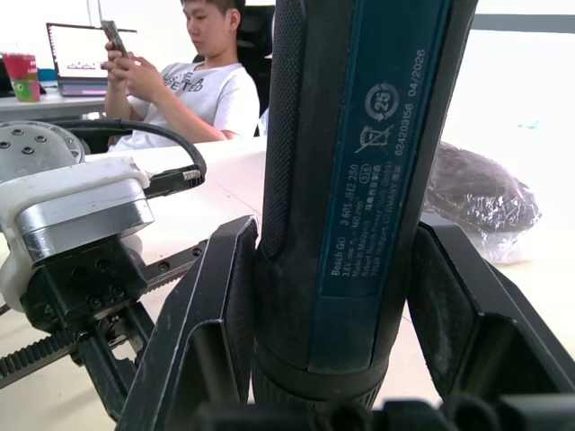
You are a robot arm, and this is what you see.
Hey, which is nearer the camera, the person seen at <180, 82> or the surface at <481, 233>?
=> The surface at <481, 233>.
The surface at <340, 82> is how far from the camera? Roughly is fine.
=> 6 centimeters.
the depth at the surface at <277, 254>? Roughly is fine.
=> 7 centimeters.
